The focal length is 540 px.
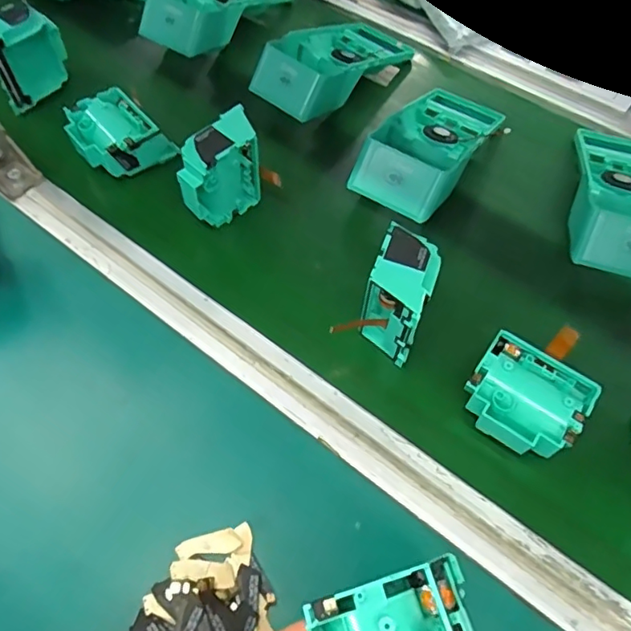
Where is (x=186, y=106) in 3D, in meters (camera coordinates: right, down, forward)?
(-0.134, -0.218, 0.565)

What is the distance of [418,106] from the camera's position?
0.535m

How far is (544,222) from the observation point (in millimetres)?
484

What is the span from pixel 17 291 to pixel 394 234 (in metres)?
0.303

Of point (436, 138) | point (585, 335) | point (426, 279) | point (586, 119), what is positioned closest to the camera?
point (426, 279)

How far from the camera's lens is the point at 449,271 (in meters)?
0.450

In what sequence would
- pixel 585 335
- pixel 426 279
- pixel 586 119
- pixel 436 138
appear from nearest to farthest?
pixel 426 279
pixel 585 335
pixel 436 138
pixel 586 119

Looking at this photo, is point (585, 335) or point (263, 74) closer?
point (585, 335)

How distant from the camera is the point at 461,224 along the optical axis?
48.4 cm

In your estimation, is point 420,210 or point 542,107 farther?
point 542,107

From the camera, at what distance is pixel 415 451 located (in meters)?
0.368

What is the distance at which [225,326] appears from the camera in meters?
0.415

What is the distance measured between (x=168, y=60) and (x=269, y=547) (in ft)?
1.719

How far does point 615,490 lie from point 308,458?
0.679ft

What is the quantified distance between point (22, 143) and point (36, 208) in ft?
0.368

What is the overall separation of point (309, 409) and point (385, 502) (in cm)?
8.0

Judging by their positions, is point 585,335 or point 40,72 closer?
point 585,335

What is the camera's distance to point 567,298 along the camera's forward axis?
0.436 metres

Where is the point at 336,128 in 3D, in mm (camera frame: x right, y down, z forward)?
(22, -192, 558)

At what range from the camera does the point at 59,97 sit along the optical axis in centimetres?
56.7

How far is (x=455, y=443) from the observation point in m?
0.389

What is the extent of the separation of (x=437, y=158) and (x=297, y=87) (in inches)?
5.86

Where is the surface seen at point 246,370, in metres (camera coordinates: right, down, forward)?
(-0.050, 0.040, 0.391)
